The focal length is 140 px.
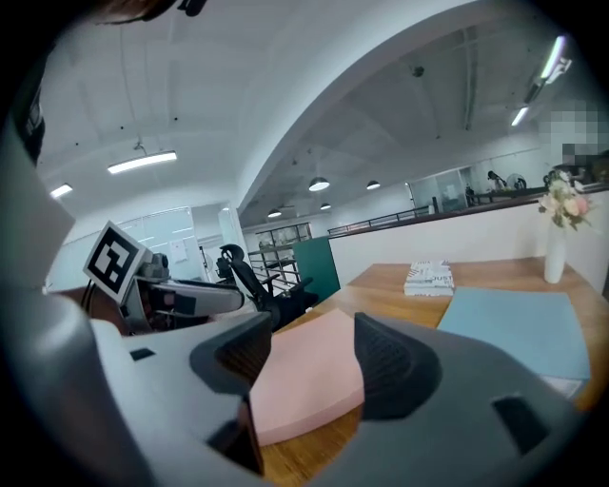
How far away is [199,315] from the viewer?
117 mm

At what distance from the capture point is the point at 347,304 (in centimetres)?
51.1

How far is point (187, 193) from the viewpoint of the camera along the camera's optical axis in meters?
2.528

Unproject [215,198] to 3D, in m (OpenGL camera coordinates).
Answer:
(-2.222, 0.996, -2.889)

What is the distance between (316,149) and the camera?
12.172 feet

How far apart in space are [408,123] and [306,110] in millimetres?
4084

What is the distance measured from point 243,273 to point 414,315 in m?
1.060

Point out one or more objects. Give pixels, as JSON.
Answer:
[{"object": "blue binder", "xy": [515, 329]}, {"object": "pink folder", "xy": [309, 379]}]

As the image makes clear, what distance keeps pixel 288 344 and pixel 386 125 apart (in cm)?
498.5

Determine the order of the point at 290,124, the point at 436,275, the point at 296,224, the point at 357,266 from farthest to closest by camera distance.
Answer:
the point at 296,224, the point at 290,124, the point at 357,266, the point at 436,275

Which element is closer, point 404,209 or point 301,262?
point 301,262

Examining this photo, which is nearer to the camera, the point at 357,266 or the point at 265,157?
the point at 357,266

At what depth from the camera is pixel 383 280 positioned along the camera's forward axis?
620mm

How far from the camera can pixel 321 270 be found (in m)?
1.299

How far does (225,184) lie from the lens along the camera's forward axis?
3015 mm

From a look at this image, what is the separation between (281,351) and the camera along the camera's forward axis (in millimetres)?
290

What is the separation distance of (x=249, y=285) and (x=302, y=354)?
0.963 m

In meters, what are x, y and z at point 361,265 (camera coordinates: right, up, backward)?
(0.348, -0.173, -0.961)
